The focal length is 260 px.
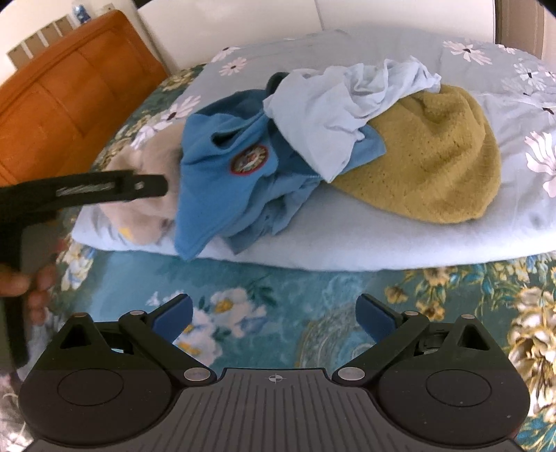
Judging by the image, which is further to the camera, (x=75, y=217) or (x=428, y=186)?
(x=75, y=217)

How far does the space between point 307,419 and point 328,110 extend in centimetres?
35.5

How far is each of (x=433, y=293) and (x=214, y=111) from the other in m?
0.459

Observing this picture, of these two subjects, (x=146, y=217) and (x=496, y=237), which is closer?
(x=496, y=237)

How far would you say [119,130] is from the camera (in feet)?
3.163

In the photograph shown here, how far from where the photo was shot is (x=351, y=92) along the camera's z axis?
0.343 metres

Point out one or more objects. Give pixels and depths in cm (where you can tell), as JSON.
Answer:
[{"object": "cream fleece garment", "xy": [153, 163], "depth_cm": 38.1}, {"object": "round badge", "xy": [250, 160], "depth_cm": 32.1}, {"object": "light blue-white shirt", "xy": [334, 101], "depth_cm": 32.5}, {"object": "teal blanket", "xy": [313, 289], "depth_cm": 36.6}, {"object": "orange wooden headboard", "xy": [70, 97]}, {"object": "mustard knit", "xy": [427, 153], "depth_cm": 31.5}]

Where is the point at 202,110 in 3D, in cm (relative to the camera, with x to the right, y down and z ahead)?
(-13.2, -23.0, 41.8)

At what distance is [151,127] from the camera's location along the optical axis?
2.330ft

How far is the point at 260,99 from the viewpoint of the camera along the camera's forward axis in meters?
0.411

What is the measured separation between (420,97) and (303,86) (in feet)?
0.729

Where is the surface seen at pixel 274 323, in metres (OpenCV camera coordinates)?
(-0.003, 0.121, 0.355)

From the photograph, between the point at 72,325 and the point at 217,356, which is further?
the point at 217,356

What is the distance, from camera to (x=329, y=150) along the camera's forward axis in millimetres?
321

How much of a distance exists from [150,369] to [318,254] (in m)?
0.317

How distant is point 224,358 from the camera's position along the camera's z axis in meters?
0.346

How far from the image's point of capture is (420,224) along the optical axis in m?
0.318

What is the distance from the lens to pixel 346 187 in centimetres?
36.4
